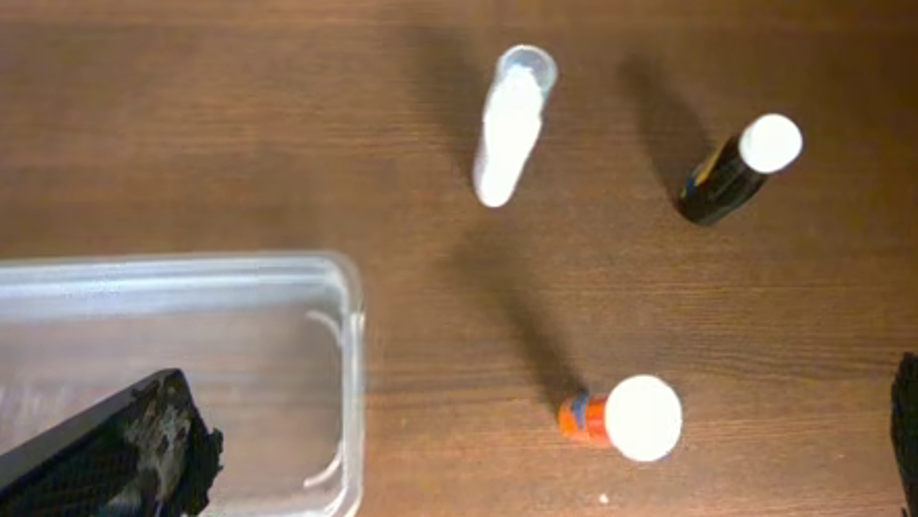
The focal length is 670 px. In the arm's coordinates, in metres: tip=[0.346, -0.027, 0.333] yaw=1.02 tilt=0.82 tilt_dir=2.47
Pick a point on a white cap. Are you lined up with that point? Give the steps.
White cap: pixel (627, 416)
Where the gripper would land if it went straight down: (443, 424)
Error right in the image ≈ 0.076 m
Error up in the image ≈ 0.003 m
Image right, in the arm's axes = (cos(yaw), sin(yaw)) = (cos(1.02), sin(1.02)) = (0.523, 0.852)
Image up, in the arm's axes = (-sin(yaw), cos(yaw)) = (-0.852, 0.523)
Move = error right × image right + error up × image up = 0.076 × (0.523, 0.852) + 0.003 × (-0.852, 0.523) = (0.037, 0.066) m
Goal = tip + move = (0.346, -0.027) + (0.037, 0.066) = (0.383, 0.039) m
Distance to move = √(0.037² + 0.066²) = 0.076 m
Lined up (within 0.02 m)? 0.076 ≥ 0.02, so no
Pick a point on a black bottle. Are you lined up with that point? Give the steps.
Black bottle: pixel (741, 168)
Where the gripper would land if it went straight down: (443, 424)
Error right in the image ≈ 0.167 m
Error up in the image ≈ 0.144 m
Image right, in the arm's axes = (cos(yaw), sin(yaw)) = (cos(1.02), sin(1.02)) = (0.523, 0.852)
Image up, in the arm's axes = (-sin(yaw), cos(yaw)) = (-0.852, 0.523)
Move = error right × image right + error up × image up = 0.167 × (0.523, 0.852) + 0.144 × (-0.852, 0.523) = (-0.035, 0.218) m
Goal = tip + move = (0.346, -0.027) + (-0.035, 0.218) = (0.311, 0.191) m
Distance to move = √((-0.035)² + 0.218²) = 0.221 m
Lined up (within 0.02 m)? 0.221 ≥ 0.02, so no
